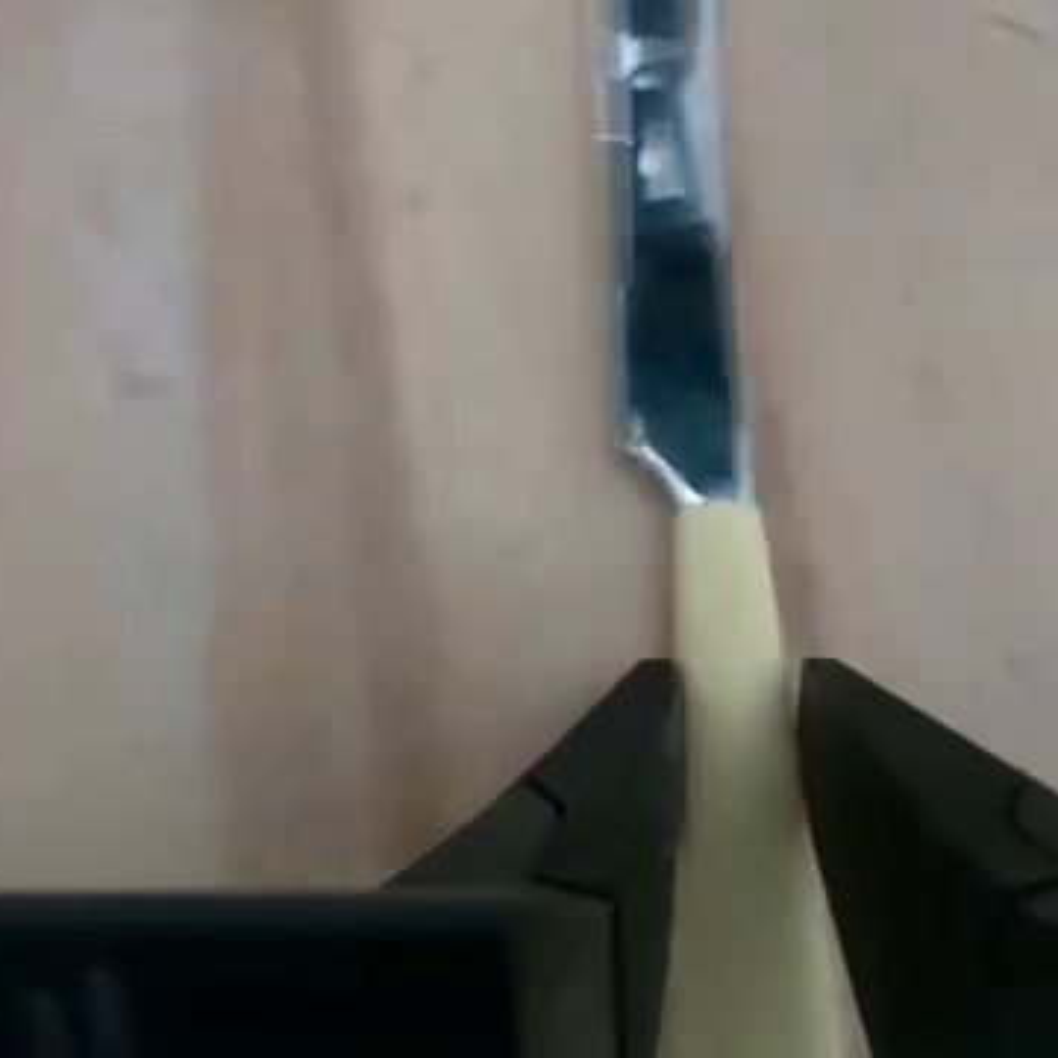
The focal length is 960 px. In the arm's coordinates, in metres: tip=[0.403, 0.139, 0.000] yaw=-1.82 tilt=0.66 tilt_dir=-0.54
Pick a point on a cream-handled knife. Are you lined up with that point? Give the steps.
Cream-handled knife: at (750, 1000)
Going straight down, the gripper lands at: (735, 696)
Offset right in the picture ≈ 0.000 m
Offset up in the picture ≈ -0.031 m
Picture right, in the arm's axes = (cos(yaw), sin(yaw)) = (cos(-1.82), sin(-1.82)) = (-0.247, -0.969)
Picture up, in the arm's axes = (-sin(yaw), cos(yaw)) = (0.969, -0.247)
Move = offset right × picture right + offset up × picture up = 0.000 × (-0.247, -0.969) + (-0.031) × (0.969, -0.247) = (-0.030, 0.008) m
Target = tip + move = (0.403, 0.139) + (-0.030, 0.008) = (0.373, 0.147) m
Length of the move = √((-0.030)² + 0.008²) = 0.031 m
Lined up (within 0.02 m)? 0.031 ≥ 0.02, so no
